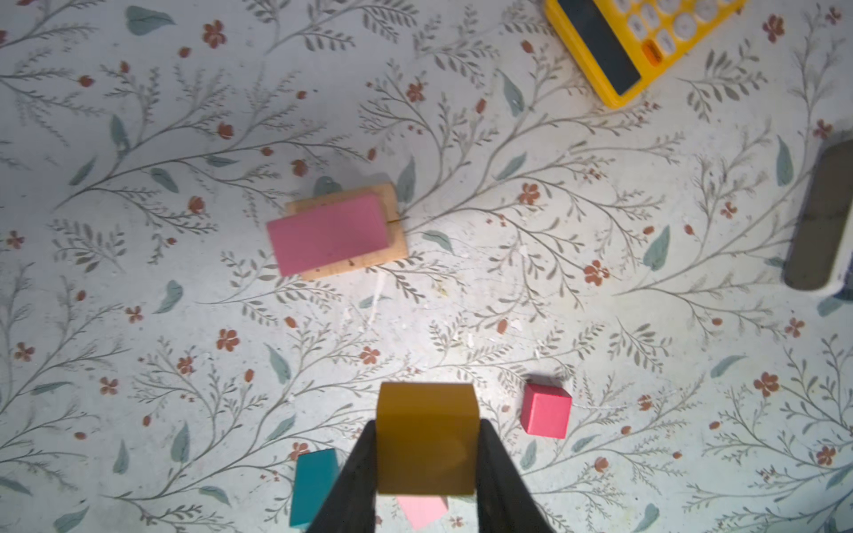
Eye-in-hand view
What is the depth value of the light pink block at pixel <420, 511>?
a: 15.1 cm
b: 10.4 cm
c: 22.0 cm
c
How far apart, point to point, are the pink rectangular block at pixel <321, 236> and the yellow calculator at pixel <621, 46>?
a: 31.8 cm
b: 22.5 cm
b
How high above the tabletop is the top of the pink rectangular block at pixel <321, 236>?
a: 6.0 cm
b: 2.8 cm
a
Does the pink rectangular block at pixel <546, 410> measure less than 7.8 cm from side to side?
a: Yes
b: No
a
